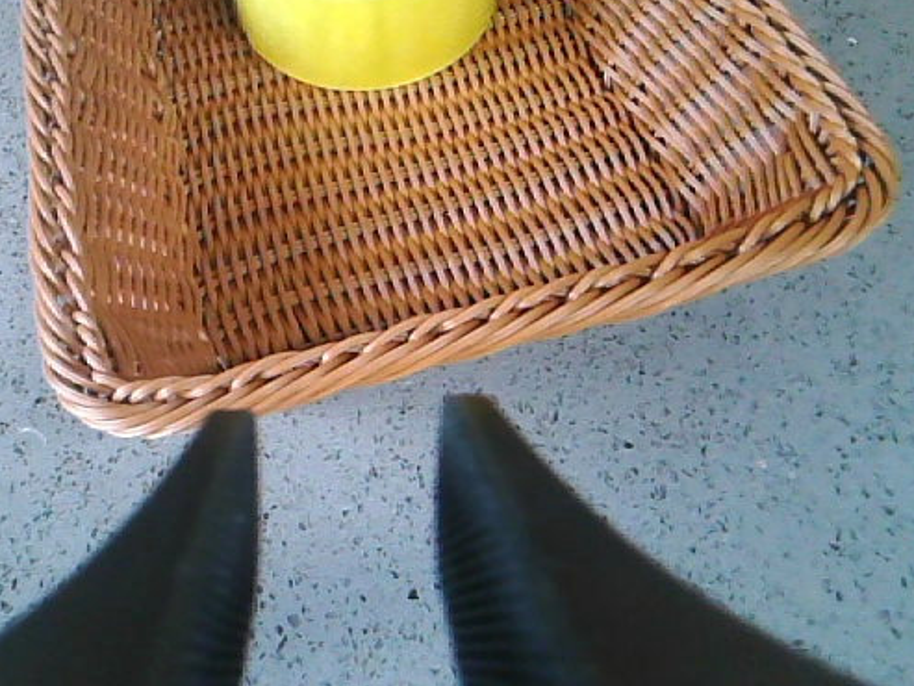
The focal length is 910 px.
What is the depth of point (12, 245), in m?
0.345
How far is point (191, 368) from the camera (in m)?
0.274
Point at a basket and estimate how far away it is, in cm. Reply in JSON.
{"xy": [260, 241], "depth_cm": 31.9}
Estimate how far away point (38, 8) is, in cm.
32.3
